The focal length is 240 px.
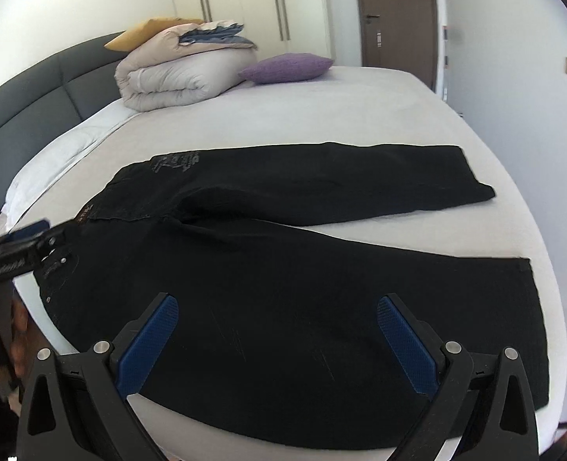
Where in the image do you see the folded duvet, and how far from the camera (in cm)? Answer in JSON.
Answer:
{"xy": [182, 78], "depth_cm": 88.8}

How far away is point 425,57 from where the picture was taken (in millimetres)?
1863

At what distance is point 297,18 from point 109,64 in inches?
66.03

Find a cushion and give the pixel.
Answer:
(285,68)

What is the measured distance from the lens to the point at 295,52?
1.88 metres

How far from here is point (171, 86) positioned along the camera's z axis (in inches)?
36.37

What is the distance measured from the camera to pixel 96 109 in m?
1.12

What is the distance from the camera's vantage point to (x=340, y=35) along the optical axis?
6.463ft

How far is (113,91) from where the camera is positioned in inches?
47.31

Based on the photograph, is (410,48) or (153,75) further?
(410,48)

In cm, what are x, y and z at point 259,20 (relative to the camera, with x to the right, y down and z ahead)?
(-22.4, -201.5, 166.0)

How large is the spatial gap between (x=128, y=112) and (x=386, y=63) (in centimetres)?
264.5

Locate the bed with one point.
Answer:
[323, 106]

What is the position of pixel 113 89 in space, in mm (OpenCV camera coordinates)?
(-1231, -1003, 1198)

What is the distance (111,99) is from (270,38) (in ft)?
5.14

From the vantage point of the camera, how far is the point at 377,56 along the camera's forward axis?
2.08 metres

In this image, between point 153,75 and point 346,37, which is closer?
point 153,75

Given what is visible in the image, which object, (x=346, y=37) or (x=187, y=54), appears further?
(x=346, y=37)

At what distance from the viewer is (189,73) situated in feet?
2.86

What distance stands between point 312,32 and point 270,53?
18.98 inches
